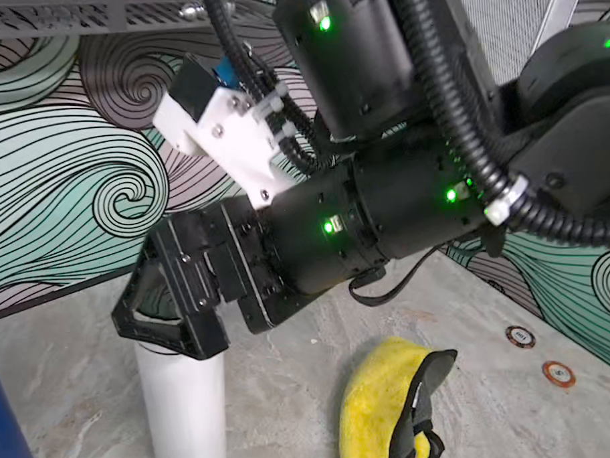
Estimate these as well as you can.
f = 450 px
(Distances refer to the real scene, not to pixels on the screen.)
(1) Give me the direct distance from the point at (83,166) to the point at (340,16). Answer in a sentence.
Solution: The segment joining the point at (83,166) and the point at (340,16) has a length of 52 centimetres.
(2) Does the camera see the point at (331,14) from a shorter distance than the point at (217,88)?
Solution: Yes
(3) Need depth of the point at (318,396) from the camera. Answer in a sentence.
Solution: The range from the camera to the point at (318,396) is 53 centimetres.
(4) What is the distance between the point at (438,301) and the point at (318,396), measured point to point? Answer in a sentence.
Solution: The distance from the point at (438,301) to the point at (318,396) is 26 centimetres.
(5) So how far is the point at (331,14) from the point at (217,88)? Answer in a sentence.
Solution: The vector from the point at (331,14) to the point at (217,88) has a length of 10 centimetres.
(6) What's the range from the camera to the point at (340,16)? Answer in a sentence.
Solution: The estimated depth of the point at (340,16) from the camera is 19 centimetres.
